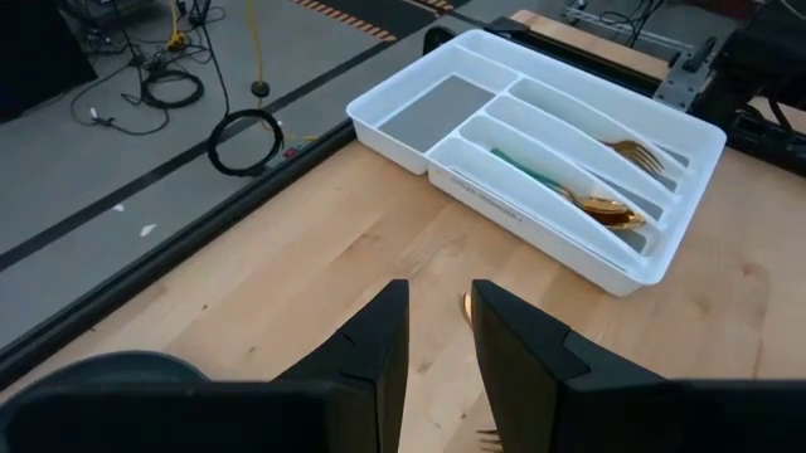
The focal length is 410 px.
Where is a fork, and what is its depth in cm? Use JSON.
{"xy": [627, 149], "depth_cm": 52.8}
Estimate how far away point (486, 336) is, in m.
0.091
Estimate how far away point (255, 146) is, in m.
1.693
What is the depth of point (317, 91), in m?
2.033
